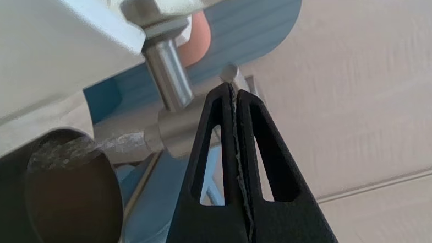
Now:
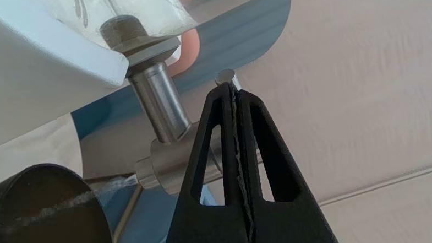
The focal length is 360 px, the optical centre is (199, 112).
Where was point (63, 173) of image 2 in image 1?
[79, 137]
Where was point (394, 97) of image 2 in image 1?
[402, 97]
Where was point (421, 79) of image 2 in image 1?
[430, 79]
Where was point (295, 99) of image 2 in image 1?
[302, 95]
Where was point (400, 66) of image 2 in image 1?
[409, 66]
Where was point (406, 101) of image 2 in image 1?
[413, 101]
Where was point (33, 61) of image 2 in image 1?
[73, 26]
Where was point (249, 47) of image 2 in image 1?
[259, 42]
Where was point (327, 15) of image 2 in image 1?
[338, 13]
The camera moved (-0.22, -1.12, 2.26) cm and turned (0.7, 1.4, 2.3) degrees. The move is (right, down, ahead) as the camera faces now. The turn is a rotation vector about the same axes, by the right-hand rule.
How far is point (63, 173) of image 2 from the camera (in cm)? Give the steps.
Match in image 1: (79, 137)
Lens distortion: small
Without the rotation = (79, 137) rotated by (-0.7, -1.4, -2.3) degrees = (70, 147)
Disparity in y = 147 − 173 = -26 px
Pixels from centre = 147 − 112 = 35 px
Depth = (focal length × move down − pixels from centre × move ahead) ÷ disparity = (360 × (-1.12) − 35 × 2.26) ÷ (-26) = (-403.2 − 79.1) ÷ (-26) = -482.3 ÷ (-26) = 18.6 cm
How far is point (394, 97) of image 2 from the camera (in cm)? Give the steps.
Match in image 1: (402, 97)
Lens distortion: small
Without the rotation = (402, 97) rotated by (-0.7, -1.4, -2.3) degrees = (390, 94)
Disparity in x = 390 − 394 = -4 px, too small to triangulate
Estimated depth ≈ 99.6 cm
